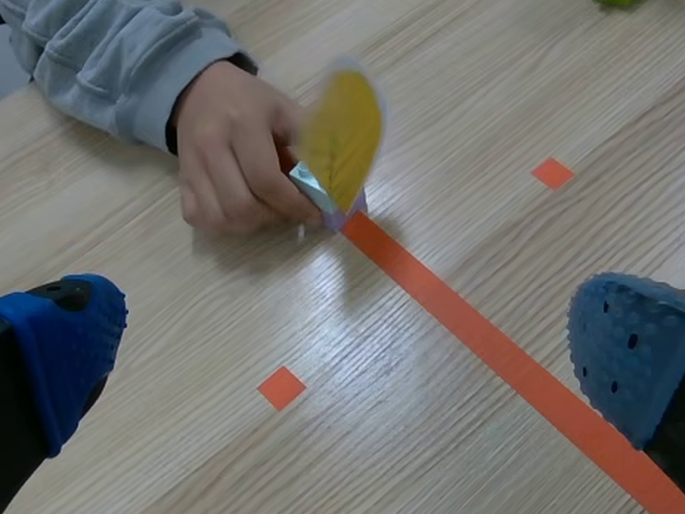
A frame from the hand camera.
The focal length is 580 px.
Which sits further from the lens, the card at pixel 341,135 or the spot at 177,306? the spot at 177,306
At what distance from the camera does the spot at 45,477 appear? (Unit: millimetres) 307 millimetres
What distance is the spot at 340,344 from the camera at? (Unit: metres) 0.326 metres
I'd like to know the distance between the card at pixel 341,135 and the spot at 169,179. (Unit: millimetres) 163 millimetres
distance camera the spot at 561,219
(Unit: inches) 13.8 inches
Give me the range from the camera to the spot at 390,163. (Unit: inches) 15.3 inches
